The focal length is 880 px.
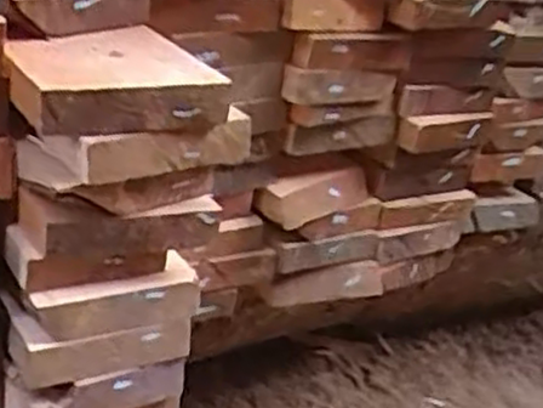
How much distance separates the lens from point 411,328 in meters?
1.27

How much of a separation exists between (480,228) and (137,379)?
1.606 ft

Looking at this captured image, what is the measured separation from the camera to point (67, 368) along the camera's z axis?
23.44 inches

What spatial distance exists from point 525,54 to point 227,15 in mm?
362

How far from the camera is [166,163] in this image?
57.6 cm

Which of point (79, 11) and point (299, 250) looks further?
point (299, 250)

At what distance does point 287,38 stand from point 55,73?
0.869 ft

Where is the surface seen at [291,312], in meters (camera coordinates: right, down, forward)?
(0.021, 0.116, 0.948)

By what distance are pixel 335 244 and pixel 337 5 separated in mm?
233

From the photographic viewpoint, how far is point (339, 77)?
78.1 cm

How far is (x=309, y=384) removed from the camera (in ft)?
3.52

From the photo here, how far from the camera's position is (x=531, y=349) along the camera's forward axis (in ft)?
4.08

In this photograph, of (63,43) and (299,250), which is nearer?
(63,43)

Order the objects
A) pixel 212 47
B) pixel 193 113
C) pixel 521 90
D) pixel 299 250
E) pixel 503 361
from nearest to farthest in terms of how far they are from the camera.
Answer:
pixel 193 113
pixel 212 47
pixel 299 250
pixel 521 90
pixel 503 361

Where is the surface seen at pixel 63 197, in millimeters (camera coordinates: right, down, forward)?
(-131, -4, 554)

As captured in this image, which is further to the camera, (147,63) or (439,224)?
(439,224)

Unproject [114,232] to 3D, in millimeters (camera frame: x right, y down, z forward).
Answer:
(-105, 19, 586)

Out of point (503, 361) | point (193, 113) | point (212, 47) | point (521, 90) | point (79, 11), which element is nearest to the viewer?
point (193, 113)

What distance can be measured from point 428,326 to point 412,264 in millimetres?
375

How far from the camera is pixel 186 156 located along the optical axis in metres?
0.58

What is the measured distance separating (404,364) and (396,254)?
30.0cm

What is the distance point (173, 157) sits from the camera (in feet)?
1.89

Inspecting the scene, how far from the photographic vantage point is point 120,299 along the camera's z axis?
60.8 centimetres
